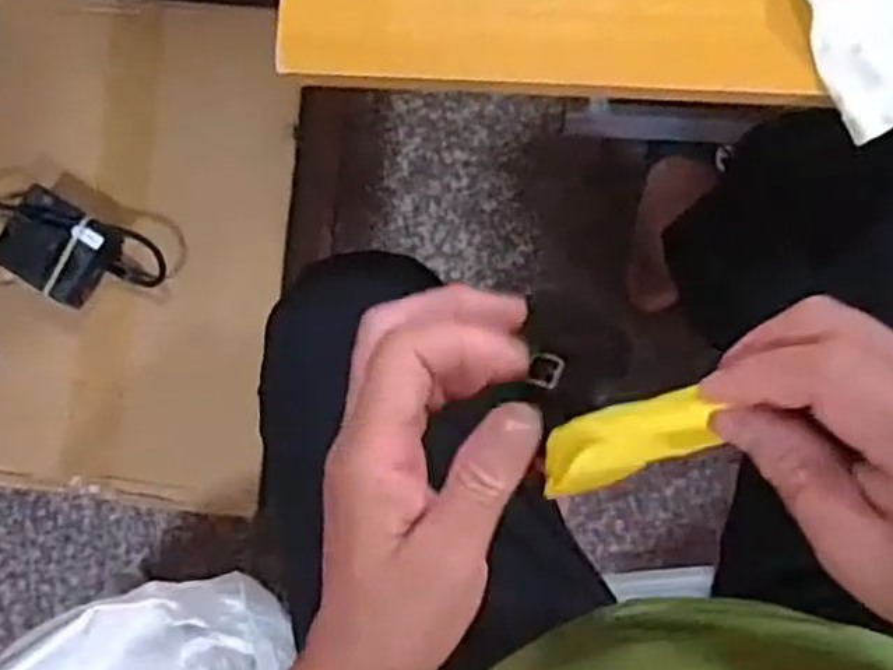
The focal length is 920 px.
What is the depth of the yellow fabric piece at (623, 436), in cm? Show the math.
Opposite edges: (544, 469), (718, 408)
Physical span ≈ 6.2 cm
Apparent span = √((718 − 544)² + (469 − 408)²) = 184 px
Distance from the camera = focal length × physical span ÷ apparent span = 920 × 6.2 ÷ 184 = 31.0 cm
